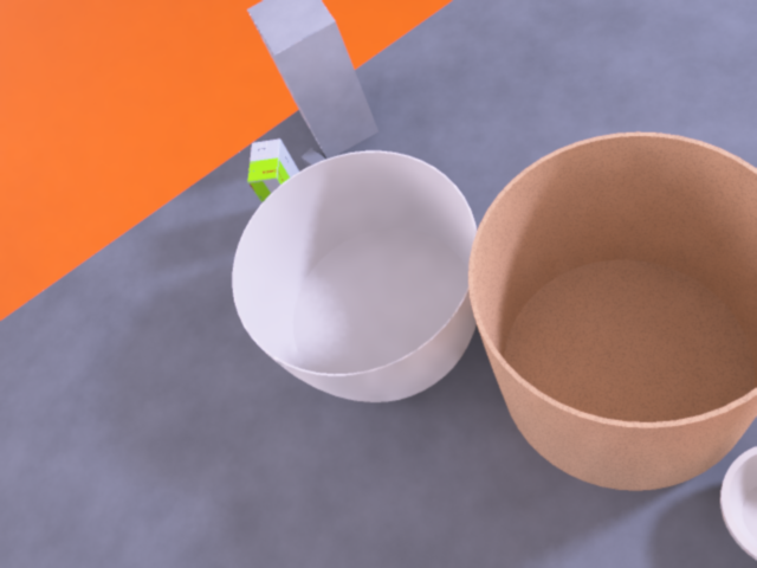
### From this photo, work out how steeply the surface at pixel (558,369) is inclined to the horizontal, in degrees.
around 0 degrees

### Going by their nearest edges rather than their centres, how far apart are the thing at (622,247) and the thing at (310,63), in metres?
around 0.25 m

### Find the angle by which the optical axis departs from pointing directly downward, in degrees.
around 31 degrees

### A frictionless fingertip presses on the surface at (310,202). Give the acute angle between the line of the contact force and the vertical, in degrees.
around 85 degrees

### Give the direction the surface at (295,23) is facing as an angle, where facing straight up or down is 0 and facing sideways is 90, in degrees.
around 0 degrees

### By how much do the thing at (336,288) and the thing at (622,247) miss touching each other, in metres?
around 0.01 m

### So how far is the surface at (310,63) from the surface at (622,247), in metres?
around 0.32 m

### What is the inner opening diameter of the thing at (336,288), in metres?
around 0.20 m

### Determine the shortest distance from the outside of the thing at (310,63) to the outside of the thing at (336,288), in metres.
around 0.09 m

